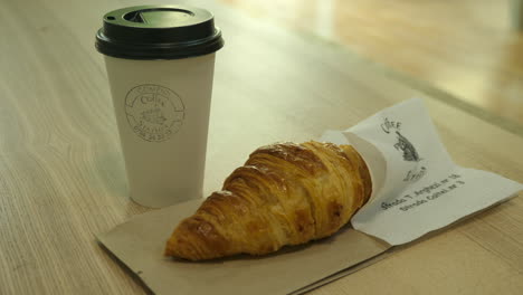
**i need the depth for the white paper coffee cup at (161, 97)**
around 65.3 cm

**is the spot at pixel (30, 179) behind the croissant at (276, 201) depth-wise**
yep

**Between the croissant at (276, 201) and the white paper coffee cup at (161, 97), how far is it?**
around 11.4 cm

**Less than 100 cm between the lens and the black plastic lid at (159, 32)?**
yep

